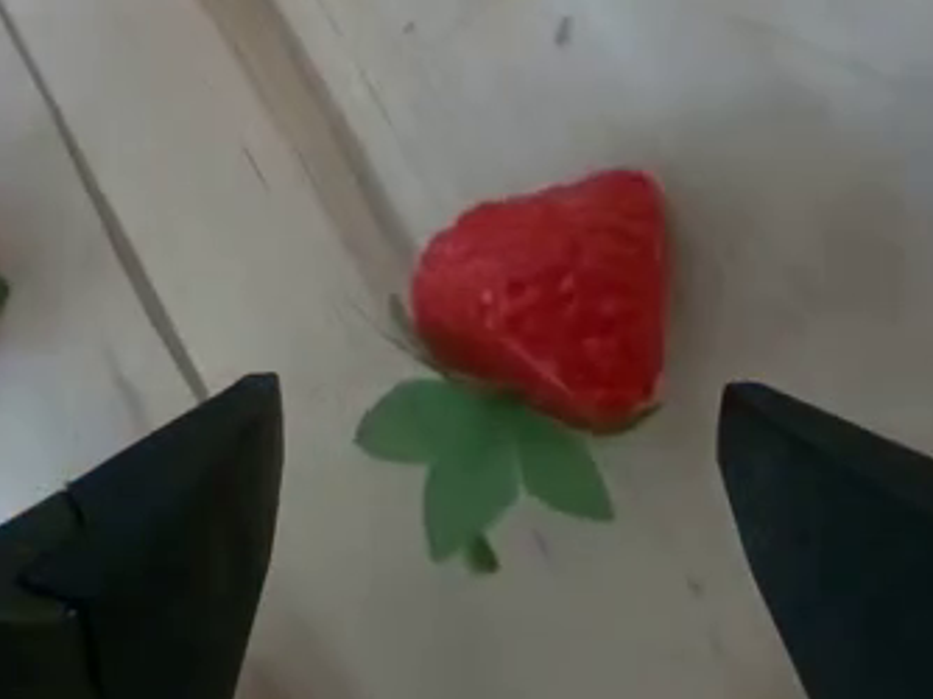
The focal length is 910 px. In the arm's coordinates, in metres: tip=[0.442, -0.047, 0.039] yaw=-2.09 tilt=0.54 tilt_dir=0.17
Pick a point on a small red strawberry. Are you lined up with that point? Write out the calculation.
Small red strawberry: at (551, 292)
Going straight down, the gripper lands at: (505, 414)
Error right in the image ≈ 0.007 m
Error up in the image ≈ 0.016 m
Image right, in the arm's axes = (cos(yaw), sin(yaw)) = (cos(-2.09), sin(-2.09)) = (-0.496, -0.868)
Image up, in the arm's axes = (-sin(yaw), cos(yaw)) = (0.868, -0.496)
Move = error right · image right + error up · image up = 0.007 · (-0.496, -0.868) + 0.016 · (0.868, -0.496) = (0.010, -0.014) m
Goal = tip + move = (0.442, -0.047) + (0.010, -0.014) = (0.452, -0.061) m
Length of the move = √(0.010² + (-0.014)²) = 0.017 m
Lined up (within 0.02 m)? 0.017 < 0.02, so yes
